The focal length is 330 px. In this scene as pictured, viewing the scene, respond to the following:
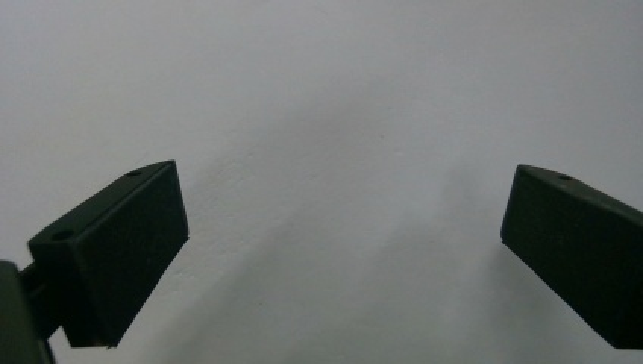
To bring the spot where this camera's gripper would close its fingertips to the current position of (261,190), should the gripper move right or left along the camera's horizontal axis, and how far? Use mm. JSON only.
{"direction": "left", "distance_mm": 35}

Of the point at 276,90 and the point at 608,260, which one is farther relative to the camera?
the point at 276,90

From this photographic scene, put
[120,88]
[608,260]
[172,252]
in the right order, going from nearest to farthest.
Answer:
[608,260] → [172,252] → [120,88]

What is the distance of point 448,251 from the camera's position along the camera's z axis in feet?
0.38

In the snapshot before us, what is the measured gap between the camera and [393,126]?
0.14 meters

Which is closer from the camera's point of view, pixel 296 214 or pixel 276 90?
pixel 296 214

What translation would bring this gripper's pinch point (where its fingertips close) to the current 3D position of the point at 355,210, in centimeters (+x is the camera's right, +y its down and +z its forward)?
(0.3, 0.9, 1.5)

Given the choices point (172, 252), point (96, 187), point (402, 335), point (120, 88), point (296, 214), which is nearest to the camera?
point (172, 252)

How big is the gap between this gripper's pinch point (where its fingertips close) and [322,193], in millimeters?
22

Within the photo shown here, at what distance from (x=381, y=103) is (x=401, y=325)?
0.295 ft

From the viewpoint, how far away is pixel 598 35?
0.14m

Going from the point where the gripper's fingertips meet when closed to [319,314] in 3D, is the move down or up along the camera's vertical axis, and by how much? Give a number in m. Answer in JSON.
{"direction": "down", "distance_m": 0.043}

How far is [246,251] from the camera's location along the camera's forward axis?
126 millimetres

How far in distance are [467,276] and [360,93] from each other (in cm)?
8.8

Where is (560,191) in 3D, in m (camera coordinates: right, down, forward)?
(0.052, 0.002, 0.071)

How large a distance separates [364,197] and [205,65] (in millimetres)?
114

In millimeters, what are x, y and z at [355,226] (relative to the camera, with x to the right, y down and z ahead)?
(13, 17, 123)

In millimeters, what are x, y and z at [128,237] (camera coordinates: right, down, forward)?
(-41, 12, 69)

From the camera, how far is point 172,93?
6.66 inches

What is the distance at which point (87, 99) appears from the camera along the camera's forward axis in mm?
178

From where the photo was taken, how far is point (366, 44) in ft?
0.53

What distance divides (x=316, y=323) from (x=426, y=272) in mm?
42

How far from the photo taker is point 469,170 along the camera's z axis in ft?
0.41

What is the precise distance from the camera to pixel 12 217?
151mm

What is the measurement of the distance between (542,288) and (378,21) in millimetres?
139

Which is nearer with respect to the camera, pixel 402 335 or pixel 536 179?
pixel 536 179
